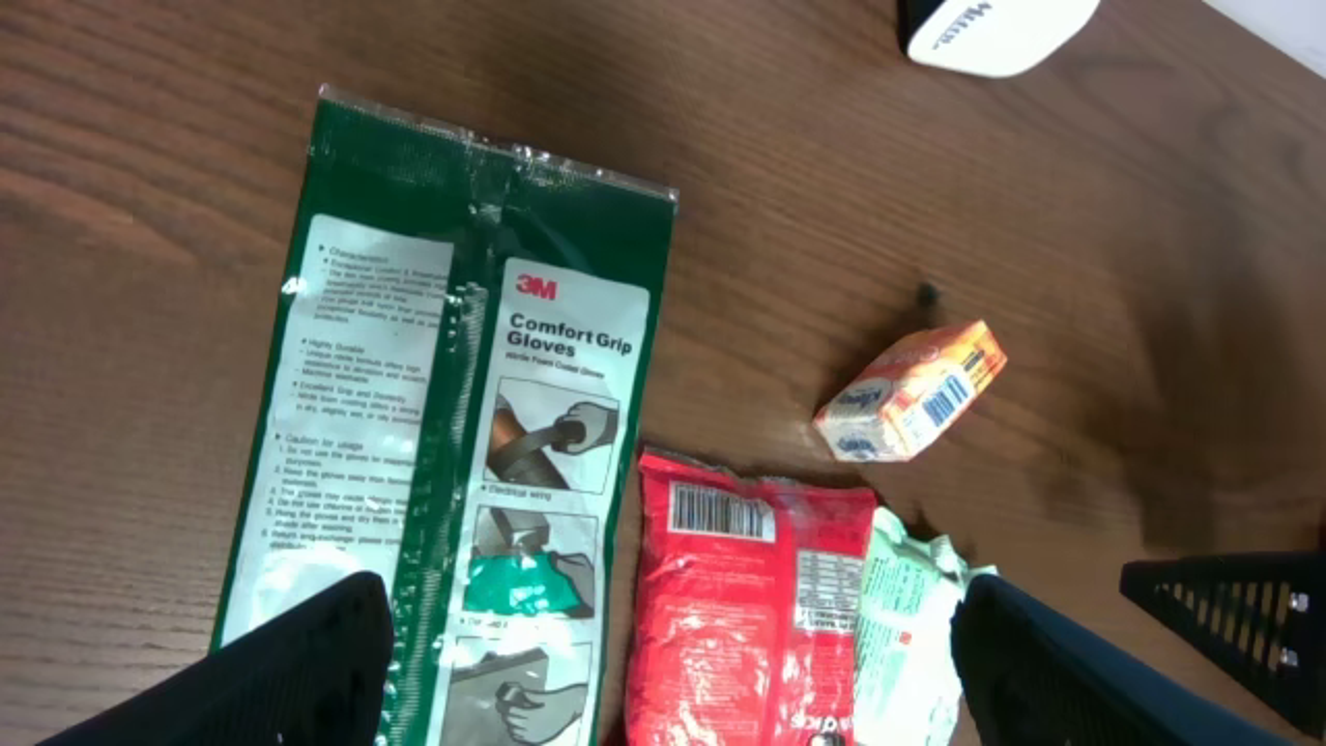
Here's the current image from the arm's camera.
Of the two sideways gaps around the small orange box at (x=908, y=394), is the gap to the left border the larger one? yes
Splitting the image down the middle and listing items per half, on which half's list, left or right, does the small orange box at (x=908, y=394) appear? right
